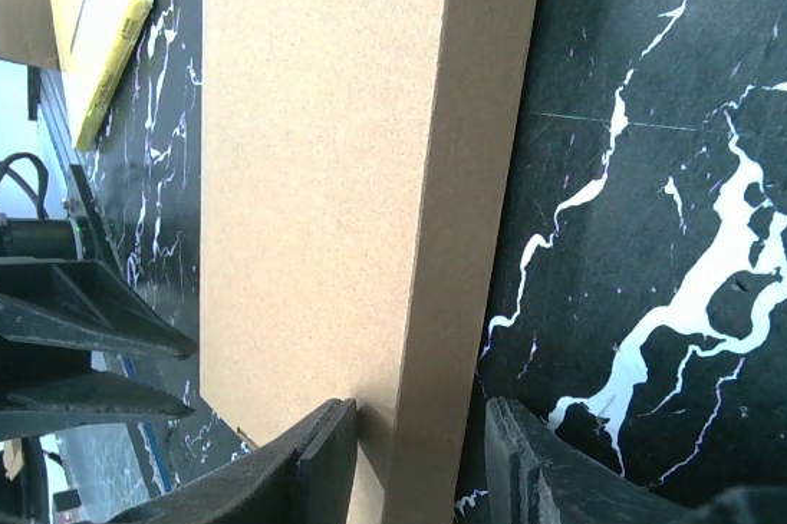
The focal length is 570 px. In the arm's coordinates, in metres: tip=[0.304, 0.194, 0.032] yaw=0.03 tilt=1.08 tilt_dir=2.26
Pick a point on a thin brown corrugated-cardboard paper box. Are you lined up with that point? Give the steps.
Thin brown corrugated-cardboard paper box: pixel (361, 109)
Spot straight below the gripper: (419, 407)
Error right in the image: about -0.008 m
Error up in the image: about 0.074 m
Image right, in the arm's axes = (cos(yaw), sin(yaw)) = (cos(0.03), sin(0.03)) = (1.000, 0.030)
Image up, in the arm's axes = (-sin(yaw), cos(yaw)) = (-0.030, 1.000)
Move = error right * image right + error up * image up = -0.008 * (1.000, 0.030) + 0.074 * (-0.030, 1.000) = (-0.010, 0.074) m
Goal = tip + move = (0.304, 0.194) + (-0.010, 0.074) = (0.294, 0.268) m
Distance to move = sqrt((-0.010)^2 + 0.074^2) = 0.075 m
Lined up (within 0.02 m)? 0.075 >= 0.02, so no
